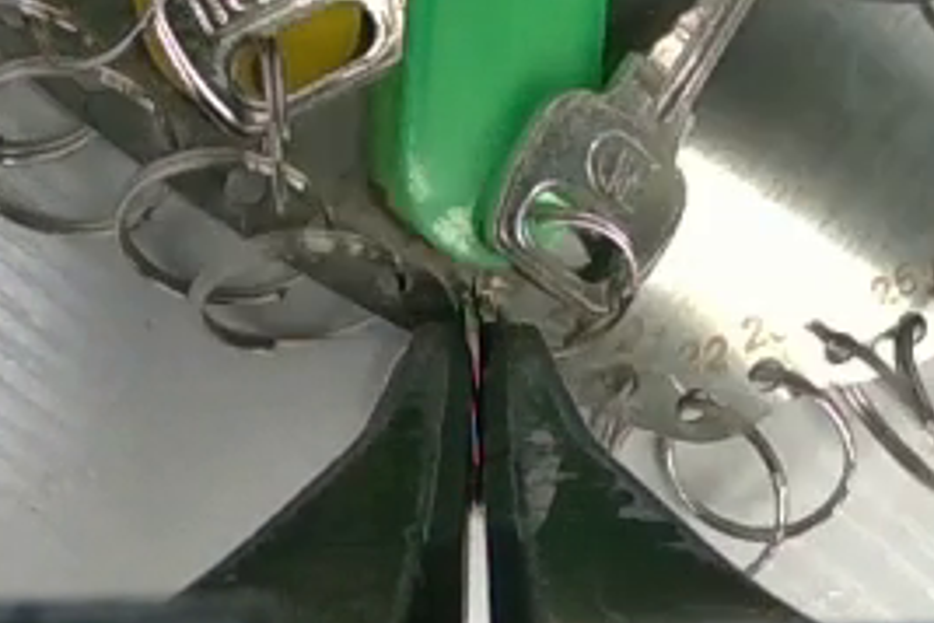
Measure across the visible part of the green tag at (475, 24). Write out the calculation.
Real size ~ 2.1 cm
Edges: (407, 15), (601, 41)
Size in the image = sqrt((601 - 407)**2 + (41 - 15)**2) = 196 px
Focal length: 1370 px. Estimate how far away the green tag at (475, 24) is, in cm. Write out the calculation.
Distance = focal length * real size / size in the image = 1370 * 2.1 / 196 = 14.7 cm
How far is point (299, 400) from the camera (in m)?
0.154
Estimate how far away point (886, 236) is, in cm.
16.6
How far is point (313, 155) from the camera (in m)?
0.146
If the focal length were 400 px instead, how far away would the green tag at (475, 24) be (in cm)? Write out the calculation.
Distance = focal length * real size / size in the image = 400 * 2.1 / 196 = 4.3 cm
